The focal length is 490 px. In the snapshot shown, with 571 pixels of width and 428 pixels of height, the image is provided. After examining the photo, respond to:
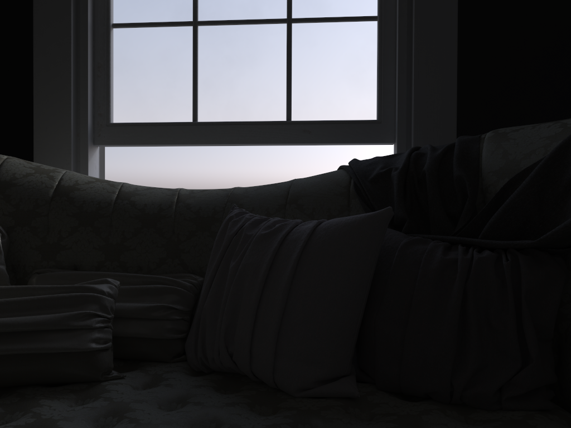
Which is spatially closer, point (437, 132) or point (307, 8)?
point (437, 132)

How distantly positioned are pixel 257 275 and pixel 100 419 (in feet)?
1.52

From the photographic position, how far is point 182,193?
173cm

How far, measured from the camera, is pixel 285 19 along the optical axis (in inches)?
86.9

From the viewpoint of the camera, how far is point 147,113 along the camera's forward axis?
2.27 meters

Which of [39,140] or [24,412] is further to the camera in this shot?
[39,140]

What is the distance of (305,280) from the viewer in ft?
3.83

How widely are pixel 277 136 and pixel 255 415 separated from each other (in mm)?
1415

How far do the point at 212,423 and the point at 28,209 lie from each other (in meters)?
1.04

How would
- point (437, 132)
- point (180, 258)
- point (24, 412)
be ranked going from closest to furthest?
point (24, 412)
point (180, 258)
point (437, 132)

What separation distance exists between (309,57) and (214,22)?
1.52 feet

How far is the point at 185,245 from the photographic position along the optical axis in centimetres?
158

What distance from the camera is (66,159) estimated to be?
2.19 meters

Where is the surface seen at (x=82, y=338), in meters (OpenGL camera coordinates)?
(-0.49, -0.28, -1.19)

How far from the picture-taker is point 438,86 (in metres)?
2.05

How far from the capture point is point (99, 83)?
7.41 ft

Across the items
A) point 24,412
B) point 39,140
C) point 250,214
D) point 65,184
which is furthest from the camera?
point 39,140

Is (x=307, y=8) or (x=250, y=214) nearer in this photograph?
(x=250, y=214)

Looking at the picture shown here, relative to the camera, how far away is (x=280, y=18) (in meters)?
2.21

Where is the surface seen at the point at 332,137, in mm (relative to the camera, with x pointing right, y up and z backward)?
(207, 381, -2174)

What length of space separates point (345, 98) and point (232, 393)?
1444 millimetres

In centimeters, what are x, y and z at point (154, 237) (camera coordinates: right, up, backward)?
(-42, -4, -159)

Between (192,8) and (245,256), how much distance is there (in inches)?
58.1
